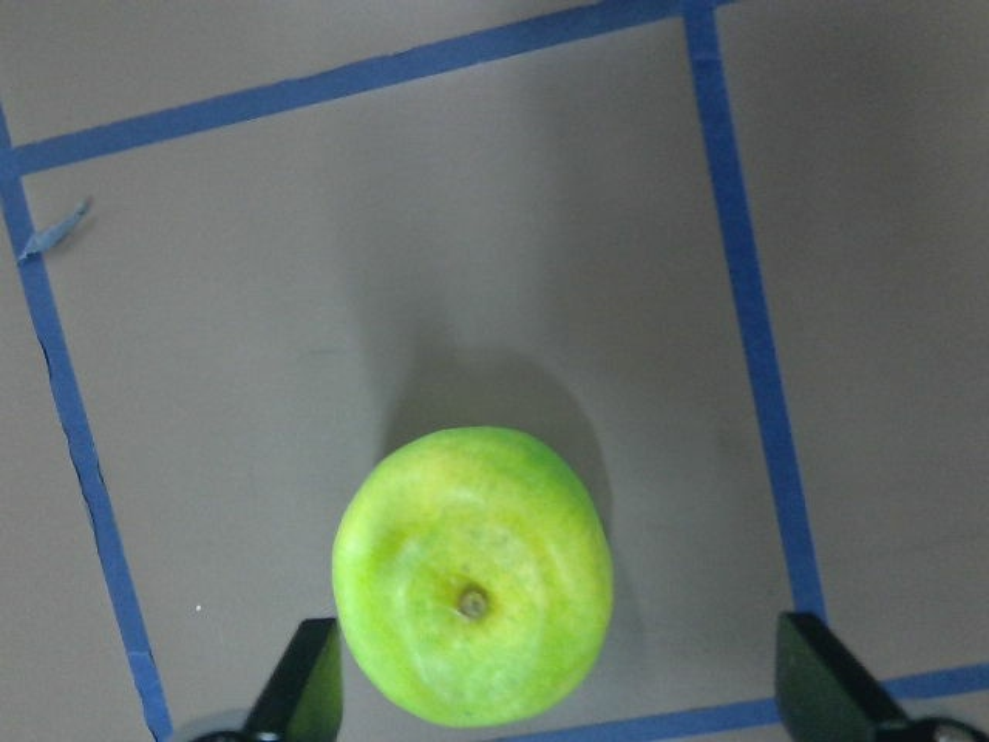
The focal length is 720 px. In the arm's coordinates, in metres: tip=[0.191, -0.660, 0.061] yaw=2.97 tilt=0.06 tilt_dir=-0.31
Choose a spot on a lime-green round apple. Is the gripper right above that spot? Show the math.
Lime-green round apple: at (472, 560)
Spot straight below the gripper: (552, 581)
Gap right in the picture ≈ -0.021 m
Gap up in the picture ≈ 0.005 m
Picture right, in the arm's axes = (cos(yaw), sin(yaw)) = (cos(2.97), sin(2.97)) = (-0.985, 0.171)
Picture up, in the arm's axes = (-sin(yaw), cos(yaw)) = (-0.171, -0.985)
Move = gap right · picture right + gap up · picture up = -0.021 · (-0.985, 0.171) + 0.005 · (-0.171, -0.985) = (0.020, -0.009) m
Goal = tip + move = (0.191, -0.660) + (0.020, -0.009) = (0.211, -0.669) m
Length of the move = √(0.020² + (-0.009)²) = 0.022 m
Lined up (within 0.02 m)? 0.022 ≥ 0.02, so no
